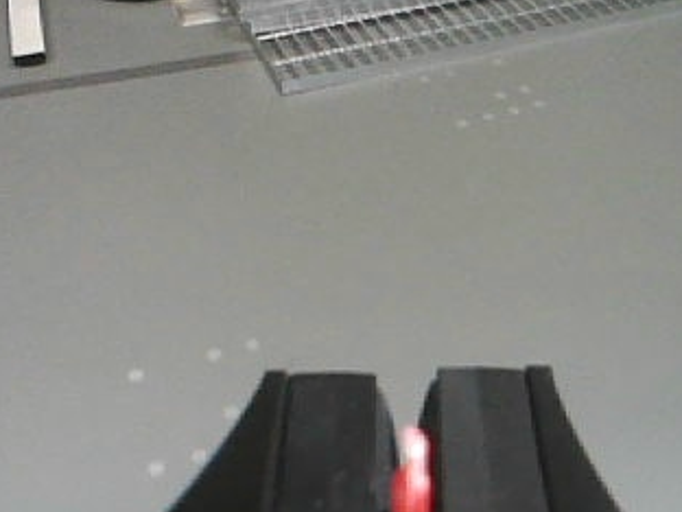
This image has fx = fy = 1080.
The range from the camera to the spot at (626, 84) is 2.0 metres.
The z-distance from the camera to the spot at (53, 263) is 1.7 metres.
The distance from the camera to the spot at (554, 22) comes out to 2.1 metres.
